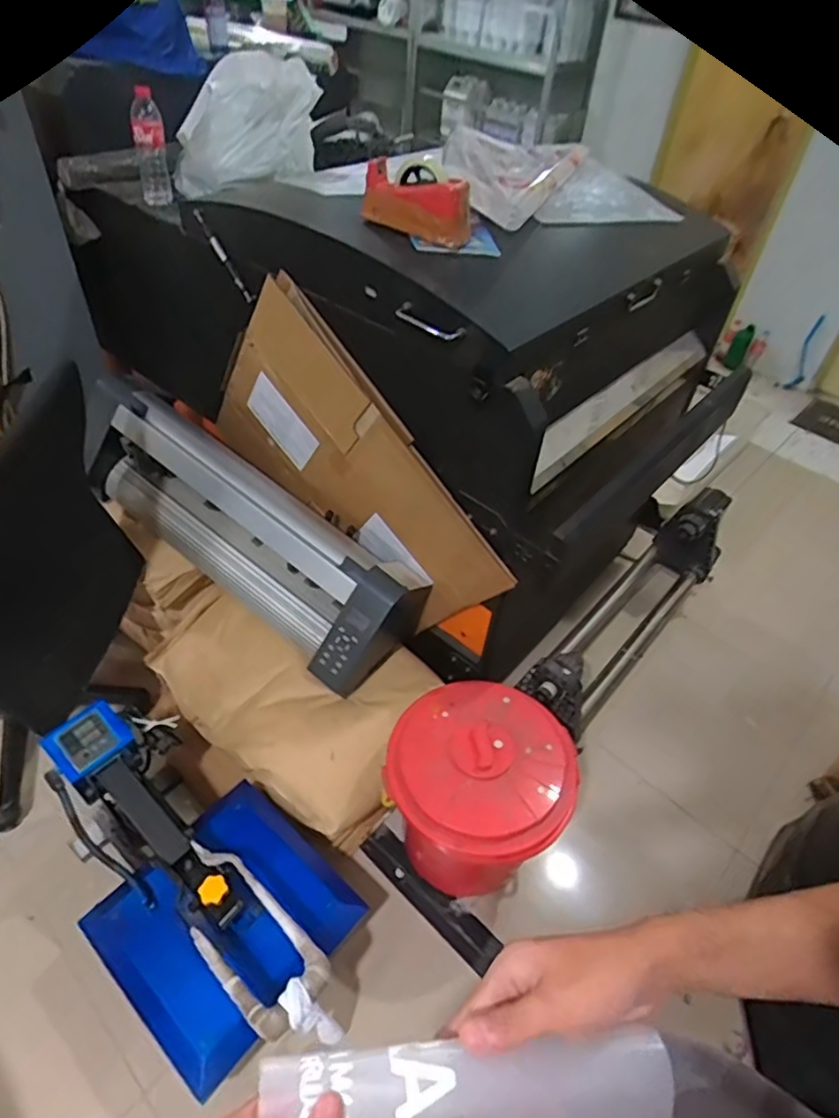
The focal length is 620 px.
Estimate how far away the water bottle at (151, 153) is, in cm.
152.0
